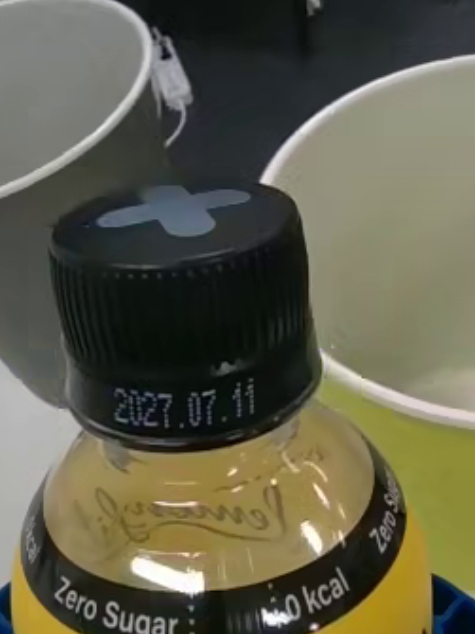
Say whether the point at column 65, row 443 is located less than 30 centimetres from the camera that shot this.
Nope.
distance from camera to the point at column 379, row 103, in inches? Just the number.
14.4
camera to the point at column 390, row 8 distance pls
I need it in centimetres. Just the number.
217.7
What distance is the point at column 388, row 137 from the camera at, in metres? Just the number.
0.379
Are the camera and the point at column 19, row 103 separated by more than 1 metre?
Nope.
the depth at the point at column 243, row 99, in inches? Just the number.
80.4
